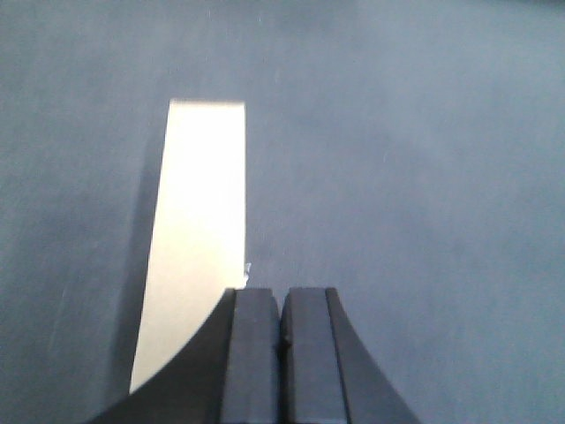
I want to know how far the point at <402, 208> is from the point at <118, 188>. Measure in centimetres. No need to be exact. Answer in JSON.
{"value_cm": 31}
Need depth of the point at <157, 59> from the camera. Measure in centimetres. No need to be exact. Answer in JSON.
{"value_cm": 55}
I want to know how far the point at <135, 308> is from the camera. Measure in centimetres. No need to be exact. Answer in JSON.
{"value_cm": 38}
The point at <402, 208> or the point at <199, 374>, which one's closer? Answer in JSON.
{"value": "point at <199, 374>"}
From where the camera sits, does the point at <118, 188> lie nearer than the point at <104, 84>? Answer in JSON.
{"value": true}
Report the depth value at the point at <366, 197>. Measure in centimetres. No need to be exact. Answer in JSON.
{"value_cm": 50}
